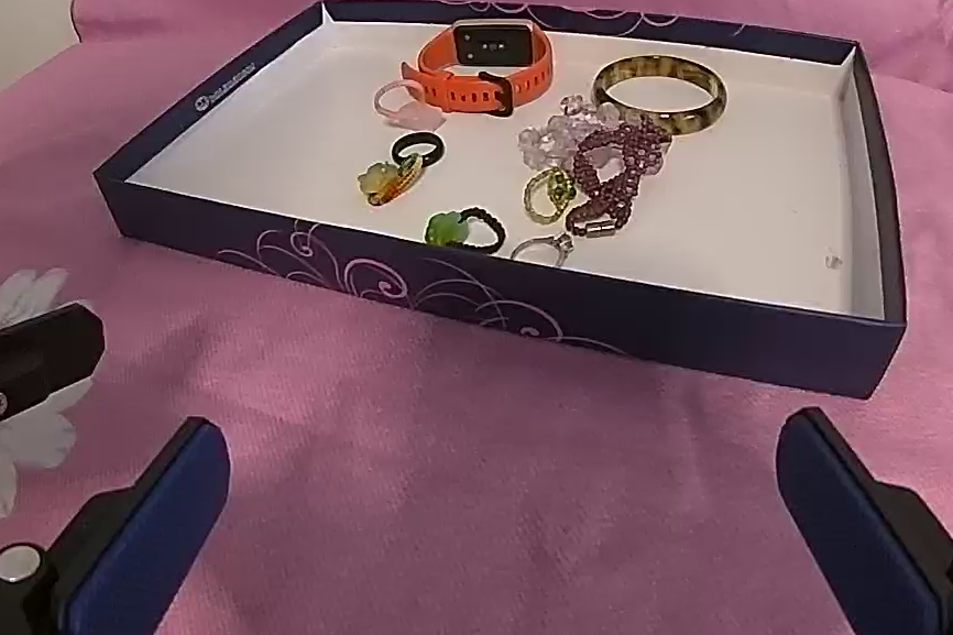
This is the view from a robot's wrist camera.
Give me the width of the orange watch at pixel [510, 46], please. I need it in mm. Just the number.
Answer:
72
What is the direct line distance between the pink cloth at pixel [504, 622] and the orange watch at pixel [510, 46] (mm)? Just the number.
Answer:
270
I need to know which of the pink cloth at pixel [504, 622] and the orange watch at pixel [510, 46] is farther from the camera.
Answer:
orange watch
